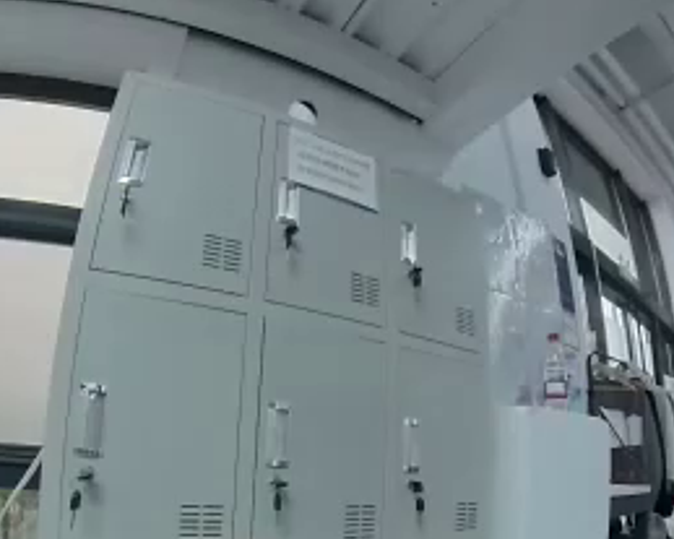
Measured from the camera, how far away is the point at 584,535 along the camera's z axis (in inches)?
33.29

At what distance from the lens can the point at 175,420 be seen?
0.513 m

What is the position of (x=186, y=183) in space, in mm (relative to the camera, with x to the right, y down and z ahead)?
(-258, -163, 698)

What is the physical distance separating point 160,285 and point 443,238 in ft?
2.246

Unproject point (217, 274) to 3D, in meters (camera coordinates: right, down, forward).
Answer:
(-0.197, 0.002, 0.652)

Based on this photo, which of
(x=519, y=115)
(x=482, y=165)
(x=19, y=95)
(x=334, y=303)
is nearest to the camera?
(x=334, y=303)

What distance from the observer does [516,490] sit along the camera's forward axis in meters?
0.778

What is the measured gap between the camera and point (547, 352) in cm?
109.5

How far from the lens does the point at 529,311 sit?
1.147 meters

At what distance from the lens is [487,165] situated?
7.534ft

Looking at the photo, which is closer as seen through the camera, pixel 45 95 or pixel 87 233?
pixel 87 233

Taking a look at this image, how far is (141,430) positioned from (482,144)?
2.381 meters

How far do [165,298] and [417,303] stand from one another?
1.720 feet

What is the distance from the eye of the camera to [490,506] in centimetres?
77.3

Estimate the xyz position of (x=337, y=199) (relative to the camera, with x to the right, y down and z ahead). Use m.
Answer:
(0.001, -0.147, 0.867)

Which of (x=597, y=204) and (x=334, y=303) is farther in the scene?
(x=597, y=204)

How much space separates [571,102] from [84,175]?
4.988 metres

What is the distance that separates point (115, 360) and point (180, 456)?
174mm

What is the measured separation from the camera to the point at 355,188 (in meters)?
0.905

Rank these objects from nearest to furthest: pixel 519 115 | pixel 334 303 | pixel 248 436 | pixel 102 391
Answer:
pixel 102 391
pixel 248 436
pixel 334 303
pixel 519 115

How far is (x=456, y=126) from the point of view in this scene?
200.1 centimetres

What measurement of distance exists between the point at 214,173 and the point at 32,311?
2.986 feet
